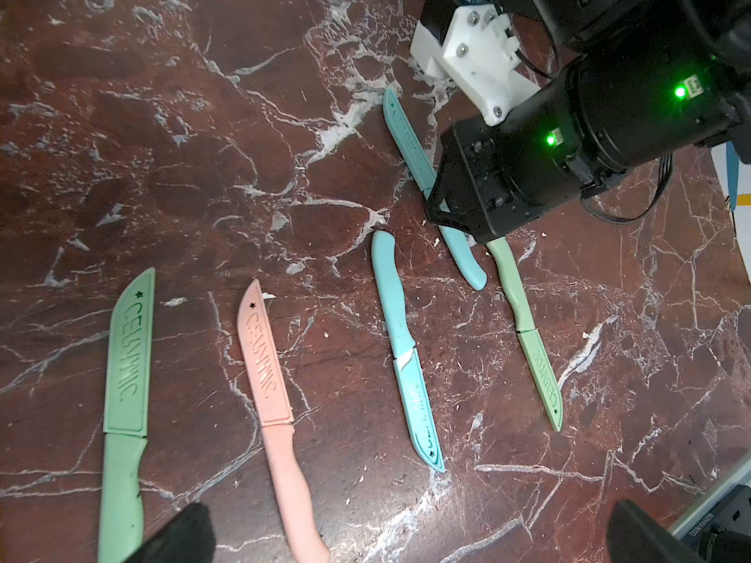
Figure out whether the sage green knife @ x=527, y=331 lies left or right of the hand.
right

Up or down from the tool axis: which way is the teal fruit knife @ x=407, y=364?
down

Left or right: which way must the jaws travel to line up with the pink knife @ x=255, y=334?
left

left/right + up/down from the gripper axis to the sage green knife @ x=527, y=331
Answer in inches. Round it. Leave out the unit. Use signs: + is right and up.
(4, -4)

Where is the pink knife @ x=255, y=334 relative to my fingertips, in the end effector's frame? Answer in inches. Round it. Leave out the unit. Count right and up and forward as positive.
(-4, -2, 6)

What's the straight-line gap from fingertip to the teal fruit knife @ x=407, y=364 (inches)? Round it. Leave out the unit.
8

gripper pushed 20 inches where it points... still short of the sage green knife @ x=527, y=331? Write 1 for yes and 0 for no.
0

